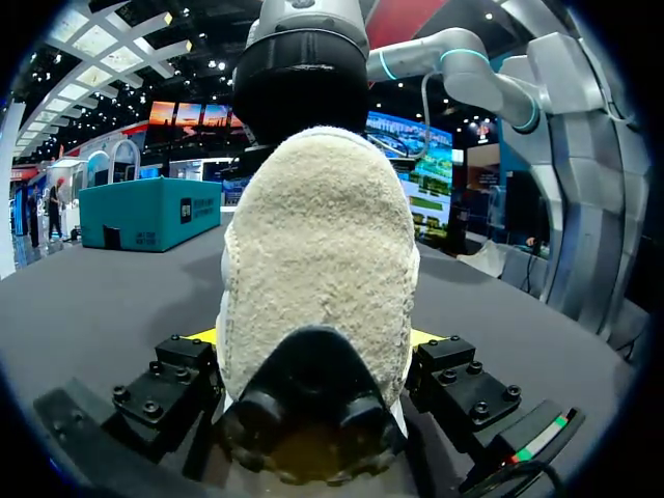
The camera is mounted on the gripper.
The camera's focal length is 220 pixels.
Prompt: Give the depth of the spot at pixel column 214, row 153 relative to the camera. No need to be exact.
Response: 4.6 m

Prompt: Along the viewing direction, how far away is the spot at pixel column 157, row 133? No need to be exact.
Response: 3.9 m

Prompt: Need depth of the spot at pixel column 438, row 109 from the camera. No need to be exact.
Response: 4.4 m

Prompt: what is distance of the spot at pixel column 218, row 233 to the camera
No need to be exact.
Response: 0.5 m

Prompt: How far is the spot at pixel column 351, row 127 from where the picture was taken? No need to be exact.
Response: 0.1 m

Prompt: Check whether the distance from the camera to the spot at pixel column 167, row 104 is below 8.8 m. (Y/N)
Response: Y

